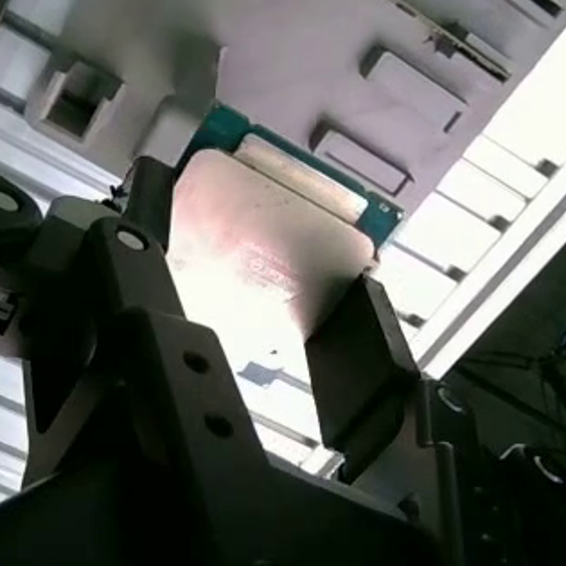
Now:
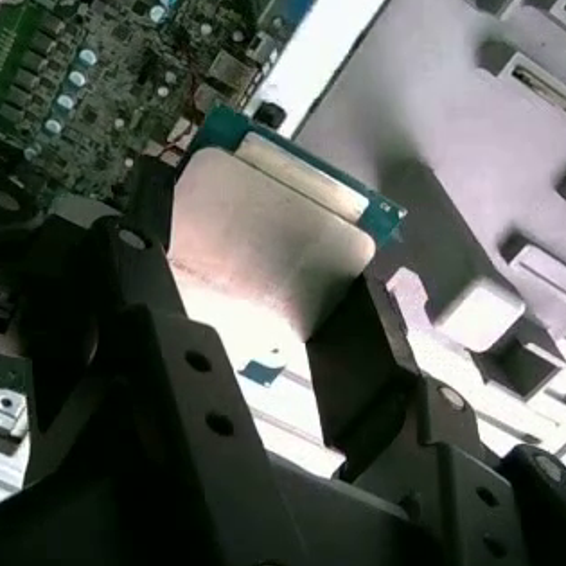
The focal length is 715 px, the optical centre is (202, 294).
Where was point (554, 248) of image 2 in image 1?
[363, 137]
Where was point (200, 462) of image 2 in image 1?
on the gripper
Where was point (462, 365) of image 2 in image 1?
hidden
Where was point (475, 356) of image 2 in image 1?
hidden
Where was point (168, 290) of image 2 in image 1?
on the gripper
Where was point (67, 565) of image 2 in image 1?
on the gripper
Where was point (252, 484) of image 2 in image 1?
on the gripper
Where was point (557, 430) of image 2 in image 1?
hidden
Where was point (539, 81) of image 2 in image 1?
out of view
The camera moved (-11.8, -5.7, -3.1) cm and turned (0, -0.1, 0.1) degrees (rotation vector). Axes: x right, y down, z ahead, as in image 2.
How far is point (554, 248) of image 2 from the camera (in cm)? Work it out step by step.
In image 1: (363, 137)
Lens distortion: small
Corrected for the turn = (363, 137) rotated by (0, 0.1, -0.1) degrees = (364, 137)
Shift in x = 364 − 554 = -190 px
Pixels from centre = 364 − 202 = 162 px
Depth = (focal length × move right − pixels from centre × move ahead) / shift = (715 × (-11.8) − 162 × (-3.1)) / (-190) = (-8437 − (-502.2)) / (-190) = -7934.8 / (-190) = 41.8 cm
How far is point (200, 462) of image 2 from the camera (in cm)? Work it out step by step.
In image 1: it moves with the camera, so can't triangulate
Depth ≈ 7.3 cm
